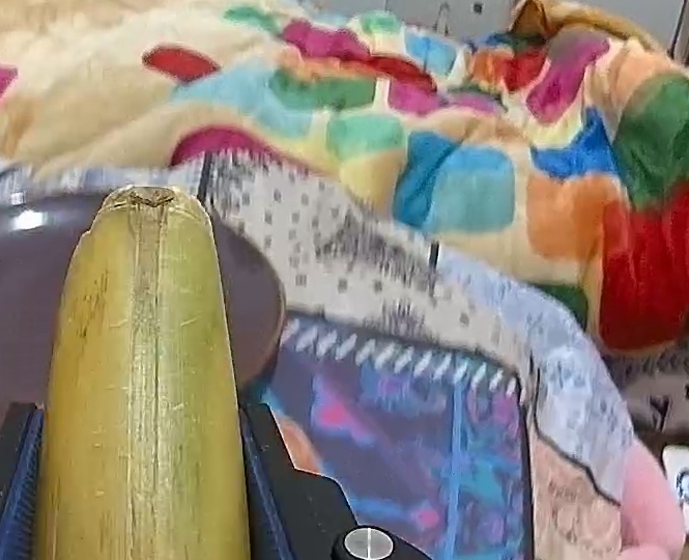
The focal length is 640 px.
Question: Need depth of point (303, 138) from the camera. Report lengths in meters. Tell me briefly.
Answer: Looks like 0.586 m.

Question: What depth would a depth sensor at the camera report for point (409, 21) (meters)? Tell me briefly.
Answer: Somewhere near 1.652 m.

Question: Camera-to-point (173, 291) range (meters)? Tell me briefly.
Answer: About 0.108 m from the camera.

